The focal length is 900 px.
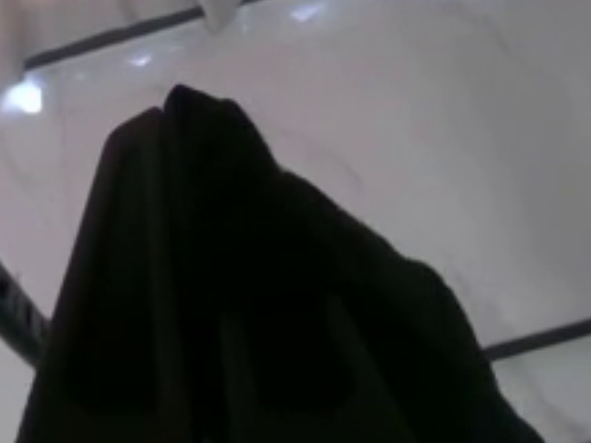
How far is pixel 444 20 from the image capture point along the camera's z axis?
4.854 ft

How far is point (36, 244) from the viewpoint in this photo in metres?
1.37

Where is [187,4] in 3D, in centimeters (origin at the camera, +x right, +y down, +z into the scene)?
(-18.4, -37.4, 150.8)

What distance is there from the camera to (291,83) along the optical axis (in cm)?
145.7

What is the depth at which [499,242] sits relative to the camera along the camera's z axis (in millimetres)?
1296

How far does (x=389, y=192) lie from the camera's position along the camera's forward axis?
53.05 inches

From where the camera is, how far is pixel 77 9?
58.38 inches

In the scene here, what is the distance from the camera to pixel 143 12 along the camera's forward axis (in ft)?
4.95

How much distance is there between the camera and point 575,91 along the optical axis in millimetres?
1392

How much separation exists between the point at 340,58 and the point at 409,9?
0.459 ft

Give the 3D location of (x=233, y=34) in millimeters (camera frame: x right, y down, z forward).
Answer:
(-105, -320, 1515)

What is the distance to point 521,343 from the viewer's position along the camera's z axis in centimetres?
122.5

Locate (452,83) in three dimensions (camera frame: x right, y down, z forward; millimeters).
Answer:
(231, -213, 1423)
